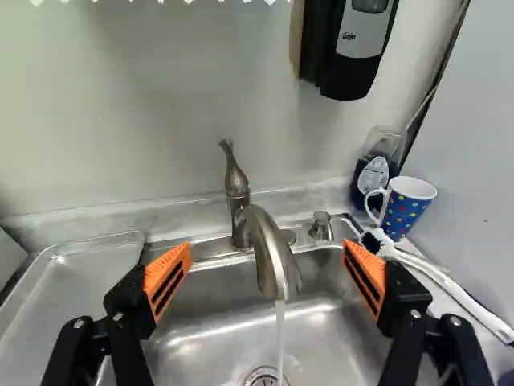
Considering only the dotted mug and the faucet, is the dotted mug in the foreground or the background?
Answer:
the background
If this photo were rotated a full 360 degrees, would the faucet end up to the right or left of the dotted mug?
Answer:
left
If crop_x is updated from the dotted mug's center x to the faucet's center x, does the crop move toward the left or right?
Answer:
left
Suppose a depth-based mist overlay is applied to the picture. Which of the dotted mug or the faucet would be hidden less by the mist?
Answer:
the faucet
